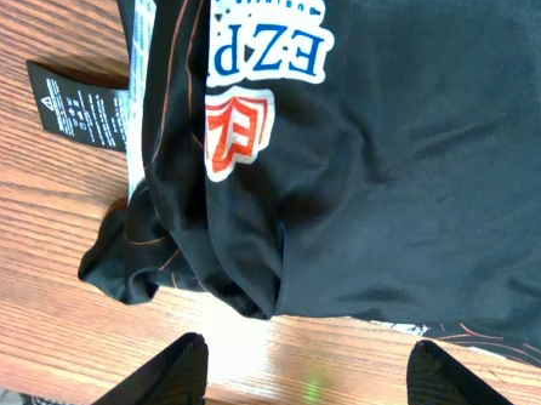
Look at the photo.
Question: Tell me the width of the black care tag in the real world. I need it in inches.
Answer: 1.5

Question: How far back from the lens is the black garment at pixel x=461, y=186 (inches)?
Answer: 5.8

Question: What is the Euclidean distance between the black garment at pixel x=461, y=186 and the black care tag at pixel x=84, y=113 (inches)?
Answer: 5.8

